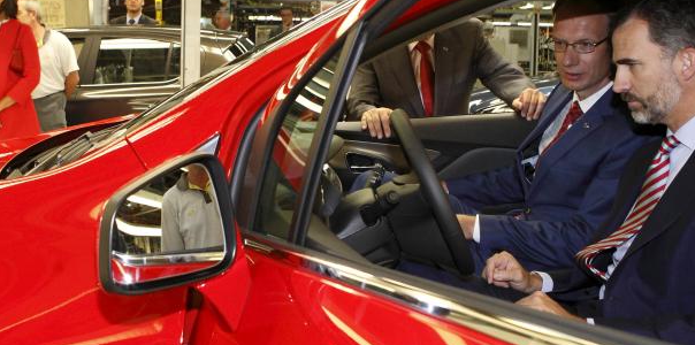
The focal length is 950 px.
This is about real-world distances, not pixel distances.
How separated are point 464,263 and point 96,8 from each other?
13.5 m

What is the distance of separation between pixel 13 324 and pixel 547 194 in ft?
4.83

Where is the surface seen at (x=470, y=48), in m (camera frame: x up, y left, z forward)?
(0.51, -0.50, 3.96)

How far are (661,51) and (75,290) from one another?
45.2 inches

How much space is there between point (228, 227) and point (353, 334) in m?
0.27

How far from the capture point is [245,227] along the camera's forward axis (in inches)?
64.2

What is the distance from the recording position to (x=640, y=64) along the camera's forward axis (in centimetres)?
184

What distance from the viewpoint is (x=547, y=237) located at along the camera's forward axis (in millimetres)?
2373

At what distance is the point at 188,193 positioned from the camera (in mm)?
1576

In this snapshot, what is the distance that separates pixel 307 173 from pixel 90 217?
45 cm

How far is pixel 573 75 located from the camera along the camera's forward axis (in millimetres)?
2558

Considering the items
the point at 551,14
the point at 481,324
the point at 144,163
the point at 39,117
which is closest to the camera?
the point at 481,324

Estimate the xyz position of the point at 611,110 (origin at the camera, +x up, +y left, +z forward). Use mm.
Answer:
(159, -675, 2504)

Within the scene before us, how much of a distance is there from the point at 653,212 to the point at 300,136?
2.03 feet

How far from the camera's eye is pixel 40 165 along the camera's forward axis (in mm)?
2235

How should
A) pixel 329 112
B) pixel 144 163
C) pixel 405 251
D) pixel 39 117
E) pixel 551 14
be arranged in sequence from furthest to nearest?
pixel 39 117 > pixel 551 14 > pixel 405 251 > pixel 144 163 > pixel 329 112

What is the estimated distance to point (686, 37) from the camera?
1806 millimetres

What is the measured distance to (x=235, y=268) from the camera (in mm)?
1460

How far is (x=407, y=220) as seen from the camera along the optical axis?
216 centimetres

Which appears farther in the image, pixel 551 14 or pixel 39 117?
pixel 39 117

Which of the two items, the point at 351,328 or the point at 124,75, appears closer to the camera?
the point at 351,328

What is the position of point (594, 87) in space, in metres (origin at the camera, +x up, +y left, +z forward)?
(0.23, -0.65, 2.58)

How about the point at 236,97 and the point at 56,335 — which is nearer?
the point at 56,335
